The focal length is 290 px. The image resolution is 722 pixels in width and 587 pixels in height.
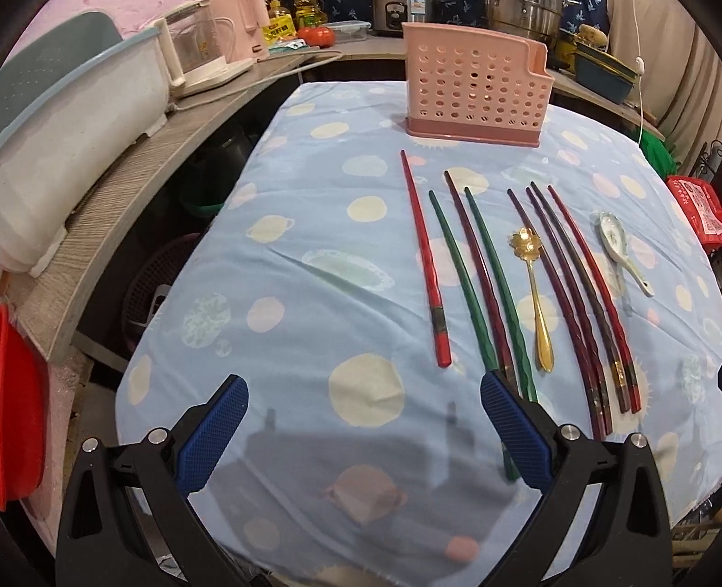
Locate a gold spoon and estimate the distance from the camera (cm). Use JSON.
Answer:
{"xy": [535, 295], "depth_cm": 18.5}

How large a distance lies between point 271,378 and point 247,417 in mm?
31

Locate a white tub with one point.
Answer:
(69, 146)

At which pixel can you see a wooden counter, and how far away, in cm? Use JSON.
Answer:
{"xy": [129, 193], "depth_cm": 21.7}

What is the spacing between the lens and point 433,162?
27.6 centimetres

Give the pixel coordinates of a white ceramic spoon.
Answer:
[621, 248]

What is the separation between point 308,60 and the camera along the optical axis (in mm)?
496

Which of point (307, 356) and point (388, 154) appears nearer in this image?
point (307, 356)

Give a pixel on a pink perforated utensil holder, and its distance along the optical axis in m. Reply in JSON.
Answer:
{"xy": [475, 84], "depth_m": 0.237}

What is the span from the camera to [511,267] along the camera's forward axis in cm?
20.0

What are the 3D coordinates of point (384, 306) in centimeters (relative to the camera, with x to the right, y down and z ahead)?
(1.6, 0.9, 19.2)

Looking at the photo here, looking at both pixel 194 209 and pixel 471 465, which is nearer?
pixel 471 465

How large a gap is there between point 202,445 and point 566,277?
10.01 inches

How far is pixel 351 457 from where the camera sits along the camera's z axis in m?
0.144

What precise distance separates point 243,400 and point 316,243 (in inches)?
5.92

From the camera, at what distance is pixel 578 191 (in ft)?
0.792

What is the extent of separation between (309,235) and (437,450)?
188 millimetres

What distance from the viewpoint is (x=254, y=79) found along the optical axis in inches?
14.97

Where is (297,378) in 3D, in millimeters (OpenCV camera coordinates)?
(-40, 54, 171)

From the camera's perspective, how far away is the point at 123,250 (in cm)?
46.6

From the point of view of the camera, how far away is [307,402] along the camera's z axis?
16.3cm
